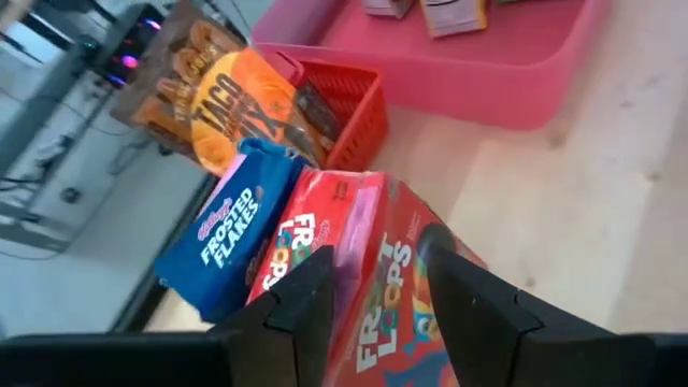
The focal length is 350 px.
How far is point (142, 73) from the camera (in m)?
0.21
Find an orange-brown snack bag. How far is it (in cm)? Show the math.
Pixel: (206, 95)
Edges: (199, 161), (264, 61)
Size in pixels = √((264 − 199)² + (161 − 61)²) = 119 px
Real size ≈ 7.5 cm
Depth = focal length × real size ÷ size in pixels = 350 × 7.5 ÷ 119 = 22.1 cm
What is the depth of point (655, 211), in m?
0.18
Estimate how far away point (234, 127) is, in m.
0.21
